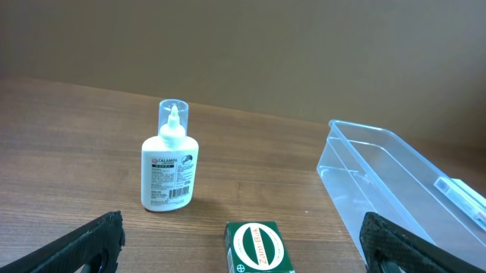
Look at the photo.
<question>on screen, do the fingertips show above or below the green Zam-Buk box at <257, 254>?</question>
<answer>Above</answer>
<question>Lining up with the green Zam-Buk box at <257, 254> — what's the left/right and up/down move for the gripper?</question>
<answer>Right: 0.015 metres and down: 0.150 metres</answer>
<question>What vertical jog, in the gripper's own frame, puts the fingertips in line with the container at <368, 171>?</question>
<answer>Down: 0.105 metres</answer>
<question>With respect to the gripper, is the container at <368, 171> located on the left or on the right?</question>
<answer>Right</answer>
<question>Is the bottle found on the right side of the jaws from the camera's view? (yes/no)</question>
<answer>No</answer>
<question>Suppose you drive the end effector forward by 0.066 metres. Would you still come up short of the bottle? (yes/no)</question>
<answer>Yes</answer>
